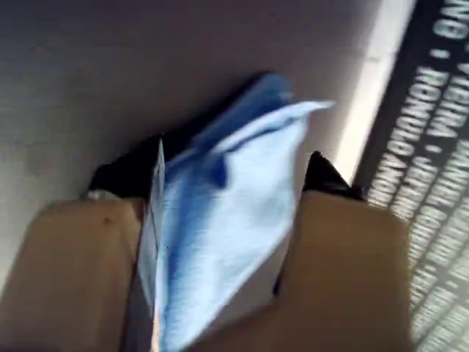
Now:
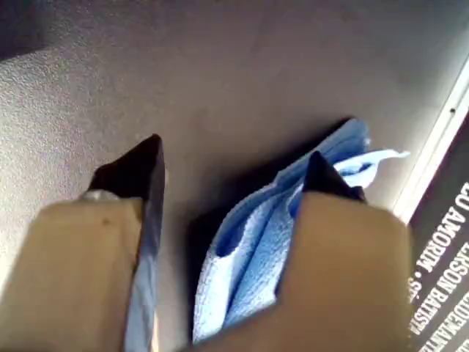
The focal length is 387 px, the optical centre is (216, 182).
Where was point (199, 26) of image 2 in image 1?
out of view
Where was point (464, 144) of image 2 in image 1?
[394, 92]
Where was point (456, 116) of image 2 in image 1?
[382, 65]
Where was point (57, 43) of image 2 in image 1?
out of view
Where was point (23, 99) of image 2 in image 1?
out of view
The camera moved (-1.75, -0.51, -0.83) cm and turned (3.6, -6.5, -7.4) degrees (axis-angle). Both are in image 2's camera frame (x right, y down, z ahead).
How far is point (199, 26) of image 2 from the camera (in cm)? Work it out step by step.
Match in image 1: out of view, so can't triangulate
Estimated depth ≈ 11.1 cm
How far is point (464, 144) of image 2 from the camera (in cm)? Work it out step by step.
Match in image 1: (394, 92)
Lens distortion: small
Corrected for the turn = (394, 92) rotated by (-3.6, 6.5, 7.4) degrees = (457, 140)
Parallax in x = 457 - 464 = -7 px, too small to triangulate
Estimated depth ≈ 54.1 cm
